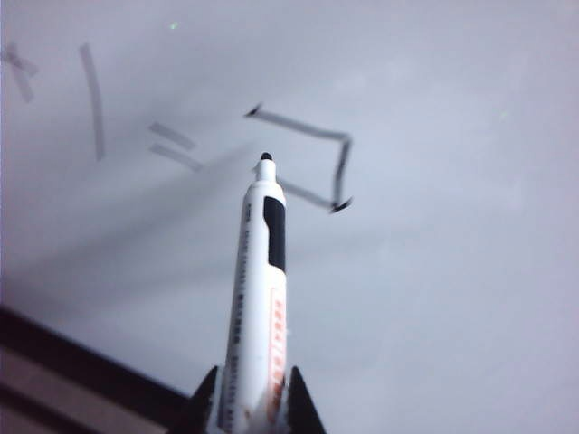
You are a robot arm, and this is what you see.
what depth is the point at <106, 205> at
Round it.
~28 centimeters

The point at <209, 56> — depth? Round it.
~19 centimeters

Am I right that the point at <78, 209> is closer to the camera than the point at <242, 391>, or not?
nope

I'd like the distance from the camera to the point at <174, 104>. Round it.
~21 centimeters

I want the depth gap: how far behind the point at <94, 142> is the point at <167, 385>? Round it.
~18 centimeters

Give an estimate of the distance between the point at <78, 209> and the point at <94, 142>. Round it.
~7 centimeters

